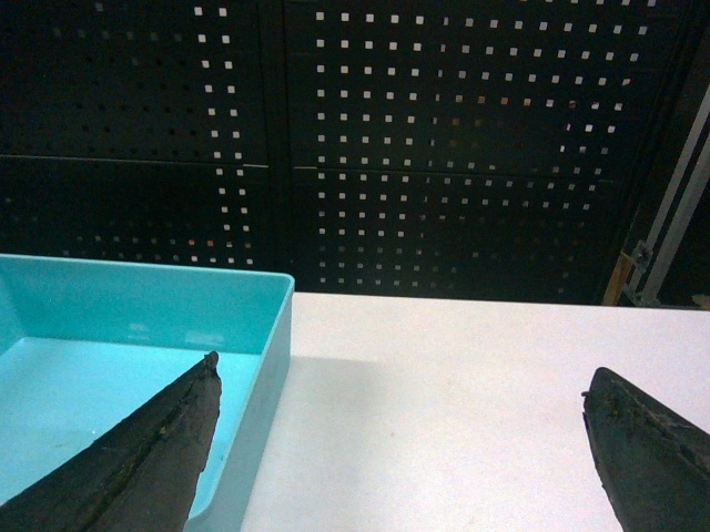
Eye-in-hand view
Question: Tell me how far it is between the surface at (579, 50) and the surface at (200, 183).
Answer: Approx. 0.661 meters

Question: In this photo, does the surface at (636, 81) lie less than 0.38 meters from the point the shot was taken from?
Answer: No

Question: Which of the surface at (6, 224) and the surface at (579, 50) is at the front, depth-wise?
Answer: The surface at (579, 50)

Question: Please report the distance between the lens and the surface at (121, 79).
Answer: Approx. 0.710 meters

